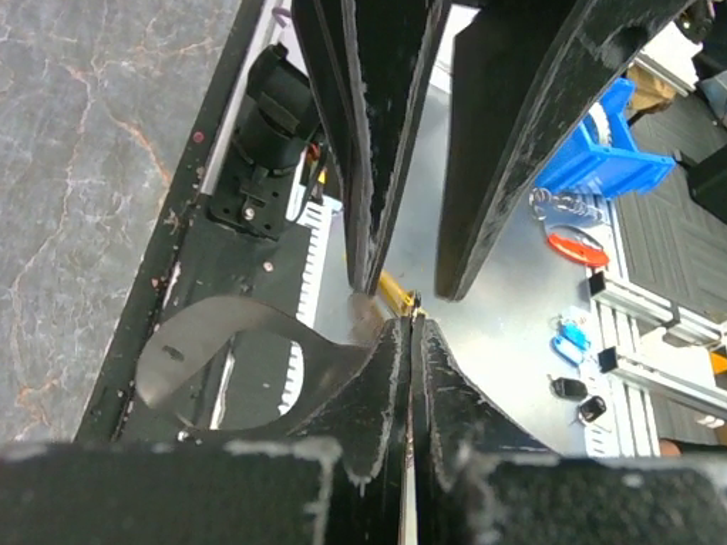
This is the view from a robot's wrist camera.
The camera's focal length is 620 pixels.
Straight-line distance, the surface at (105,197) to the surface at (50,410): 18.2 centimetres.
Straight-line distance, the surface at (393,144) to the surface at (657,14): 5.4 centimetres.
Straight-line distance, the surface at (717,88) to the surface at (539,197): 376.6 centimetres.
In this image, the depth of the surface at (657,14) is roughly 10.2 centimetres.
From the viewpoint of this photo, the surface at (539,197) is 83.6 centimetres away.
